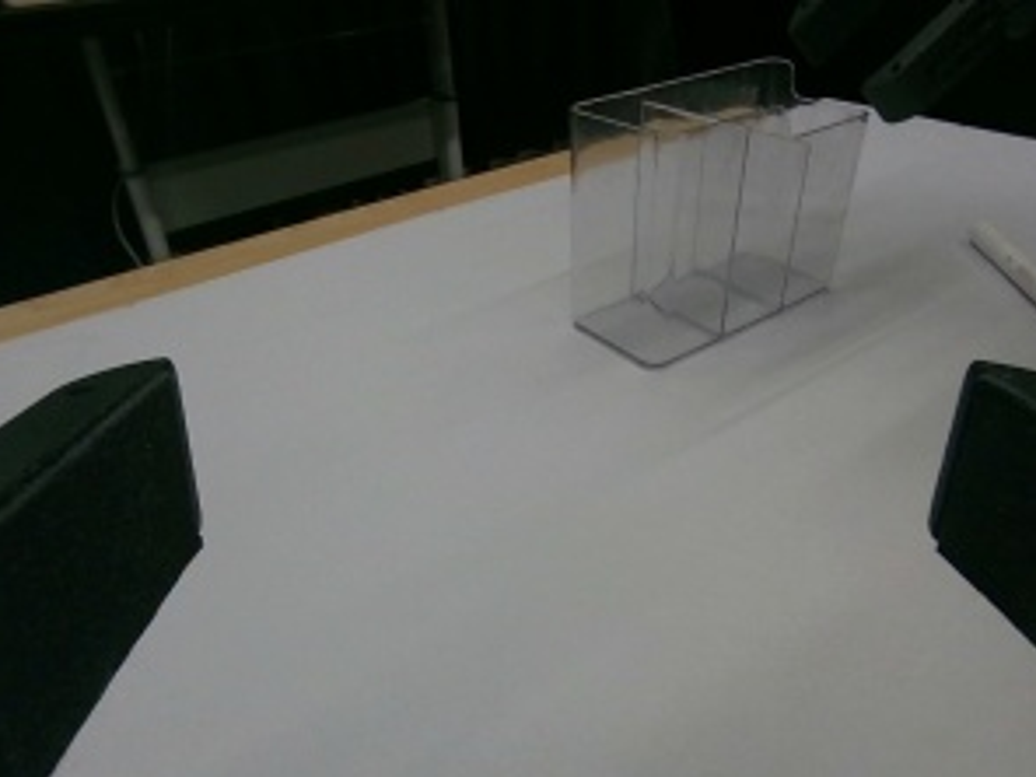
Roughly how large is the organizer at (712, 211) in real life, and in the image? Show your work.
Physical size ~ 12.8 cm
Edges: (719, 71), (719, 337)
Apparent size = 337 - 71 = 266 px
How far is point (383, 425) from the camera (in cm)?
32.4
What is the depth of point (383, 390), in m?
0.346
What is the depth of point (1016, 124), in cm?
83.8
